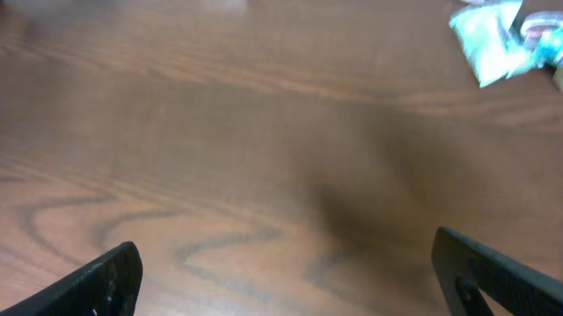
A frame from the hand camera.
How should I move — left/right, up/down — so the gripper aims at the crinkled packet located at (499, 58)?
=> 26.7 cm right, then 3.7 cm up
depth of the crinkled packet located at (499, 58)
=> 34.4 cm
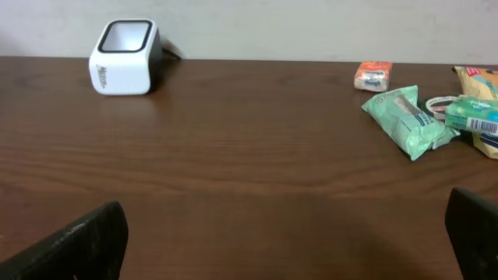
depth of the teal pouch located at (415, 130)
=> 36.5 cm
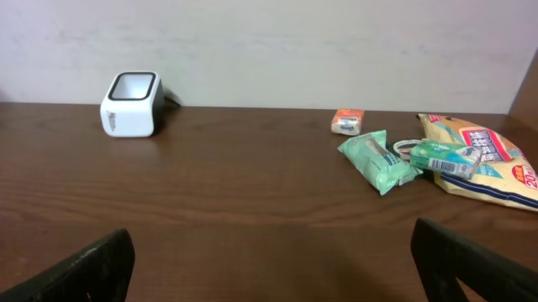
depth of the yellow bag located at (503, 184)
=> 34.5 cm
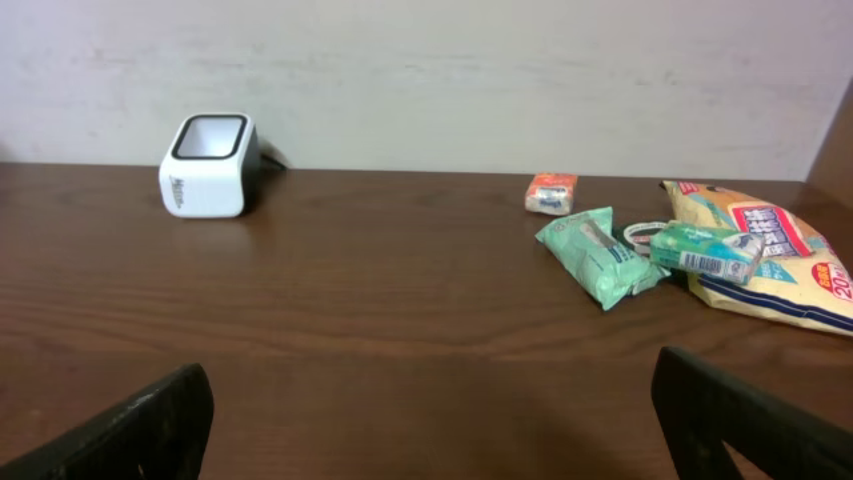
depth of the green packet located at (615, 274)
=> 36.4 cm
